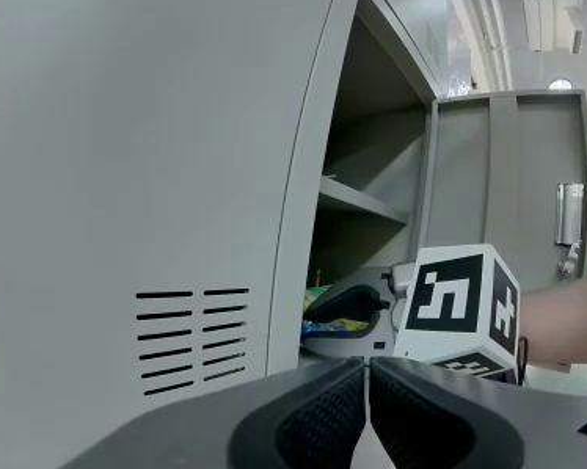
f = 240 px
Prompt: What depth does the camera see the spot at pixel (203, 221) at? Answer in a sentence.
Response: The distance between the camera and the spot at pixel (203, 221) comes out to 0.132 m.

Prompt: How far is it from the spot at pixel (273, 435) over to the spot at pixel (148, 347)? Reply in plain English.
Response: Straight-line distance, the spot at pixel (273, 435) to the spot at pixel (148, 347): 0.098 m.

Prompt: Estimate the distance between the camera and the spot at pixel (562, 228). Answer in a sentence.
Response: The spot at pixel (562, 228) lies at roughly 0.185 m from the camera.

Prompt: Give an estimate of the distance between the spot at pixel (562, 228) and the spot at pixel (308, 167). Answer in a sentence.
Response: The distance separating the spot at pixel (562, 228) and the spot at pixel (308, 167) is roughly 0.340 m.

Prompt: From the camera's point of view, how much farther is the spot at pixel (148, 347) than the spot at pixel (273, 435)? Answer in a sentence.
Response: Taking the spot at pixel (273, 435) as the reference, the spot at pixel (148, 347) is farther away by 0.066 m.

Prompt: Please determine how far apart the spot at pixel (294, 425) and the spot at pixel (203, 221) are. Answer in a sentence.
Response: In the real scene, the spot at pixel (294, 425) and the spot at pixel (203, 221) are separated by 0.107 m, point to point.

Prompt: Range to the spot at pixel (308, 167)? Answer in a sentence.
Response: From the lens, the spot at pixel (308, 167) is about 0.177 m away.

